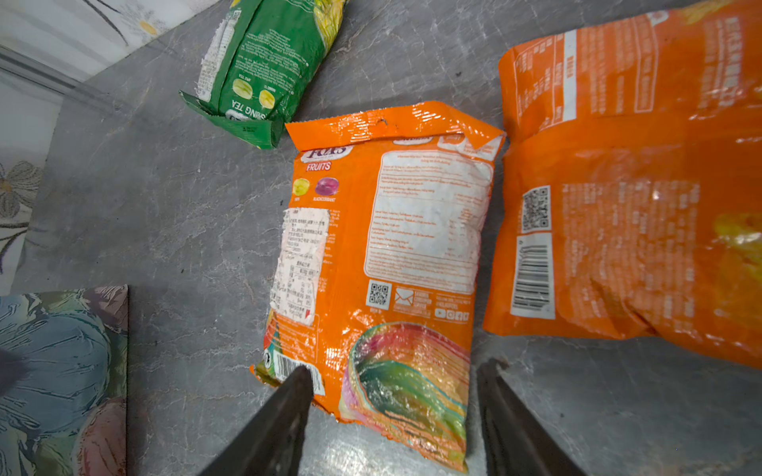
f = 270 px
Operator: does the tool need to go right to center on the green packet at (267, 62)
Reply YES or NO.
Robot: NO
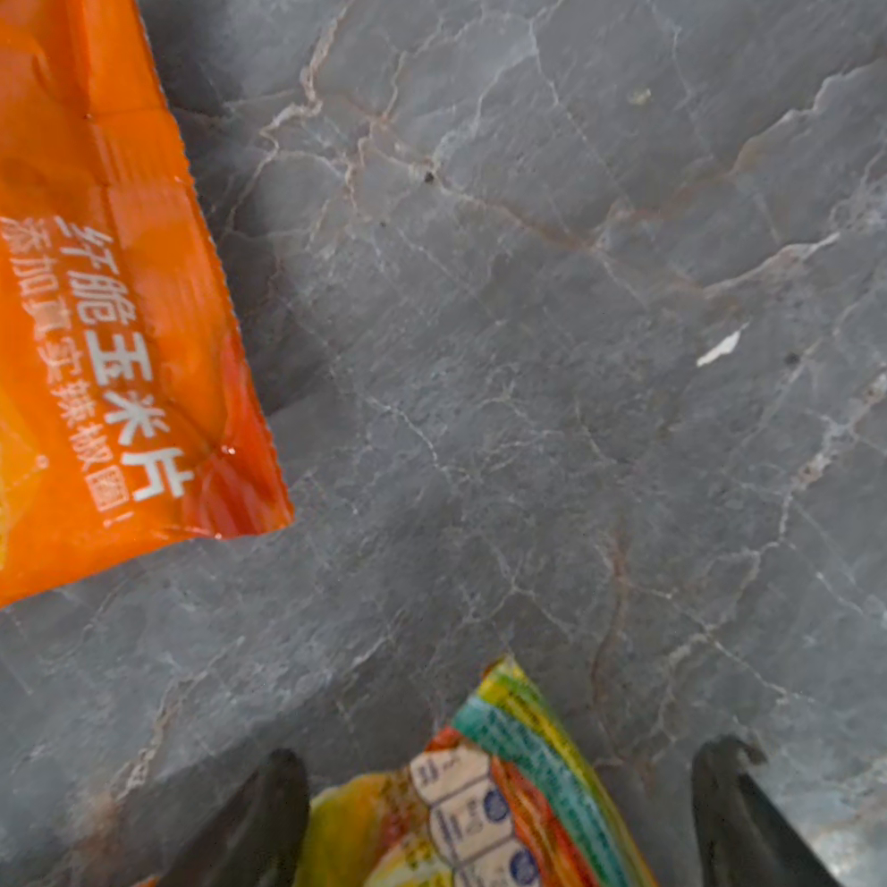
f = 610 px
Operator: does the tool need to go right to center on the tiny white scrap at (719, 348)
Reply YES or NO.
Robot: YES
